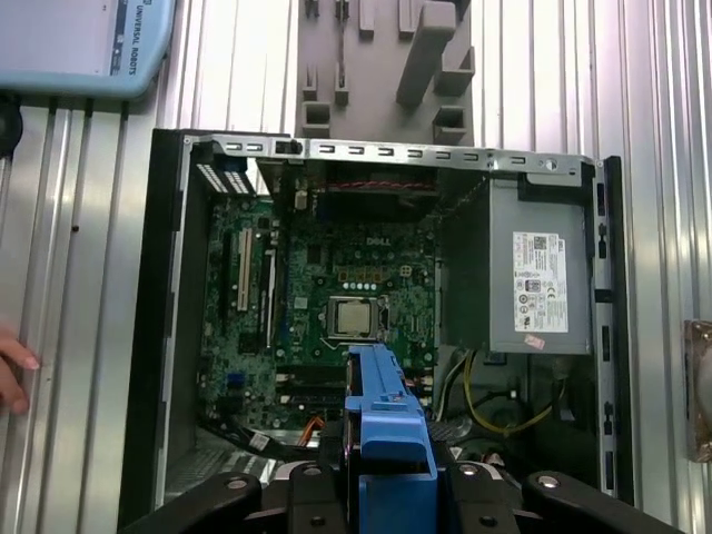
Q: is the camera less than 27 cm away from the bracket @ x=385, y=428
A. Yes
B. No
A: A. Yes
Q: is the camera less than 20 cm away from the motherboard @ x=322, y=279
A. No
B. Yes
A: A. No
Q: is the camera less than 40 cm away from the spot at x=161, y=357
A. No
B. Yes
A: B. Yes
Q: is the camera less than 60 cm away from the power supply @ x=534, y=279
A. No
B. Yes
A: B. Yes
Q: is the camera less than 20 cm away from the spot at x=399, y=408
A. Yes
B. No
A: A. Yes
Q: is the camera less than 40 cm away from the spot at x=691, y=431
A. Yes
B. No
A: B. No
